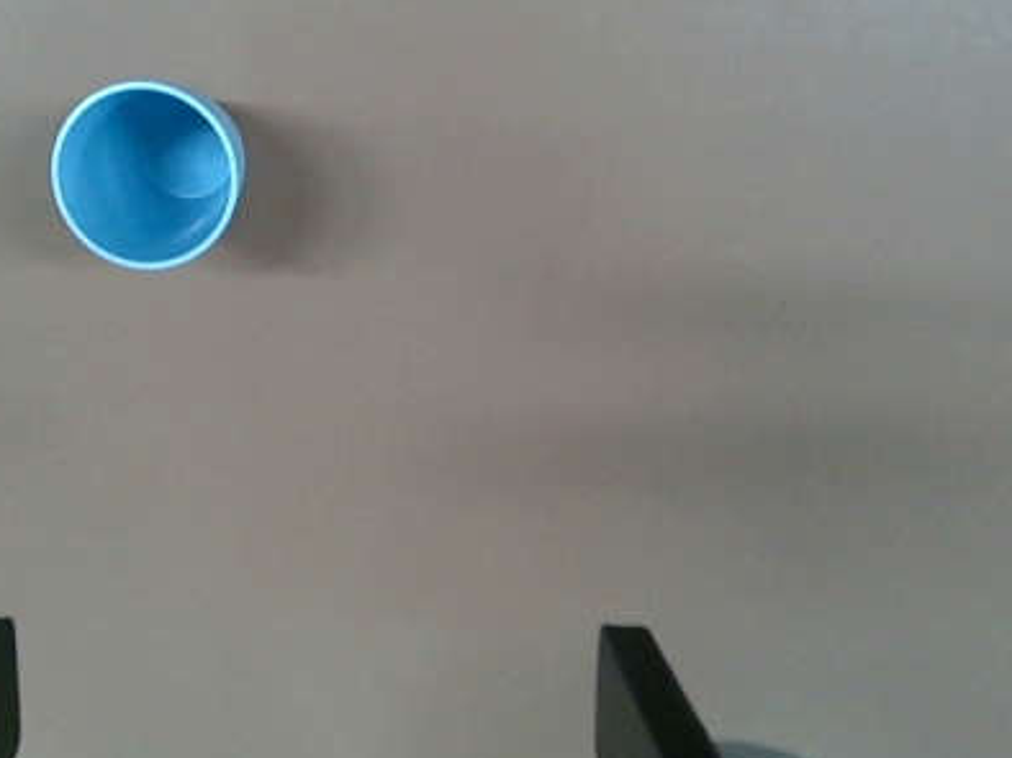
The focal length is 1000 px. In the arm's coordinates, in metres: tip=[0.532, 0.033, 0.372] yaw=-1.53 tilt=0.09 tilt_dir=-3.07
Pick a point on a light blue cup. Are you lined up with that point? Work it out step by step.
Light blue cup: at (150, 152)
Going straight down, the gripper lands at: (351, 252)
Gap right in the image ≈ -0.102 m
Gap up in the image ≈ 0.055 m
Image right, in the arm's axes = (cos(yaw), sin(yaw)) = (cos(-1.53), sin(-1.53)) = (0.041, -0.999)
Image up, in the arm's axes = (-sin(yaw), cos(yaw)) = (0.999, 0.041)
Move = gap right × image right + gap up × image up = -0.102 × (0.041, -0.999) + 0.055 × (0.999, 0.041) = (0.051, 0.104) m
Target = tip + move = (0.532, 0.033) + (0.051, 0.104) = (0.583, 0.137) m
Length of the move = √(0.051² + 0.104²) = 0.116 m
Lined up (within 0.02 m)? 0.116 ≥ 0.02, so no
